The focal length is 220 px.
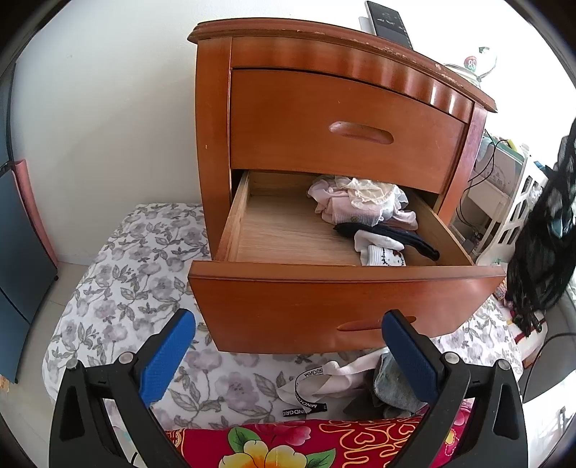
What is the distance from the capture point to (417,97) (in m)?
0.22

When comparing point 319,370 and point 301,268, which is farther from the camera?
point 319,370

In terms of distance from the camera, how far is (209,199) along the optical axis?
32.8cm

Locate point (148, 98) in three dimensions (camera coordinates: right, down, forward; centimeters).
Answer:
(-44.0, -47.4, 47.7)

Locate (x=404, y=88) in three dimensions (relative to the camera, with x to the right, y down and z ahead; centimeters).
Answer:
(16.4, -22.4, 21.6)

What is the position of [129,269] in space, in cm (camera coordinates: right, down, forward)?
(-42.4, 6.0, 48.0)

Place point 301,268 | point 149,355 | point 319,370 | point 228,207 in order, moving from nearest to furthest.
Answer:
point 149,355, point 301,268, point 319,370, point 228,207

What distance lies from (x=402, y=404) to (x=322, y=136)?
0.39 meters

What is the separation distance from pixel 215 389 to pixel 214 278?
283mm

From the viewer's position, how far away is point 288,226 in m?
0.38

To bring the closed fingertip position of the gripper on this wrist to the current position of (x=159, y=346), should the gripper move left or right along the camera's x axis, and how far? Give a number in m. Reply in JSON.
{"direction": "left", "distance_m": 0.055}

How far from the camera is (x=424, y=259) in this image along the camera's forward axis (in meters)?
0.35

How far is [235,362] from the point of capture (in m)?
0.36

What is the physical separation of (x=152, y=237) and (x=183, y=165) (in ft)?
0.87

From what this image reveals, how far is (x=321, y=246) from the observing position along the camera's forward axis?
1.147 ft

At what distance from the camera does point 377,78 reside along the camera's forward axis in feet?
0.70

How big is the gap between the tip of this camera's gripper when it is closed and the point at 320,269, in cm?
5.1

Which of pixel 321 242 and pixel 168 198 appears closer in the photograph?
pixel 321 242

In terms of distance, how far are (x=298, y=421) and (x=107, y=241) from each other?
2.411 feet

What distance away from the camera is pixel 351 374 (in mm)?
250

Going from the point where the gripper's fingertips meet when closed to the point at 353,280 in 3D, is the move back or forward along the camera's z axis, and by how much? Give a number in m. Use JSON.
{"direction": "forward", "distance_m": 0.037}

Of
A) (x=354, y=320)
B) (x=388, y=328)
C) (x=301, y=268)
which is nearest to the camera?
(x=388, y=328)

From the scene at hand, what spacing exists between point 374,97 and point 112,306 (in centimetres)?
66.2

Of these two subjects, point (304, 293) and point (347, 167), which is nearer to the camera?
point (304, 293)

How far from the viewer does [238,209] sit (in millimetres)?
303

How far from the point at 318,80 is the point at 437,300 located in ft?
1.00

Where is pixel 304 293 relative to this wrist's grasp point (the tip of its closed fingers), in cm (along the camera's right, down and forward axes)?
(1.4, 0.2, 4.3)
